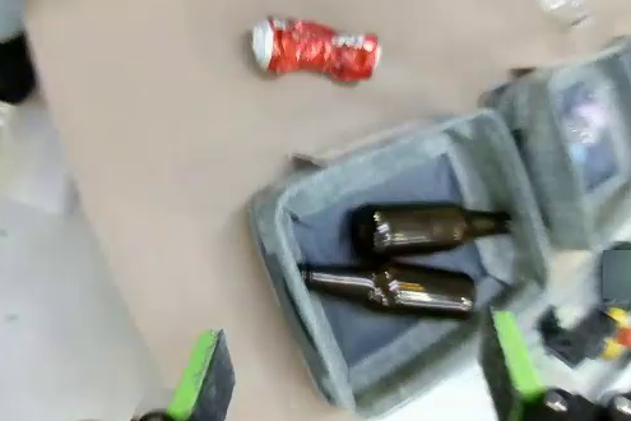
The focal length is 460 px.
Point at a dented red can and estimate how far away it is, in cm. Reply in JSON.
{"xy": [316, 50], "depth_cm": 44.0}
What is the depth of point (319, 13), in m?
0.49
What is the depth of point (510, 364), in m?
0.10
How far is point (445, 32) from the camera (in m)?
0.54
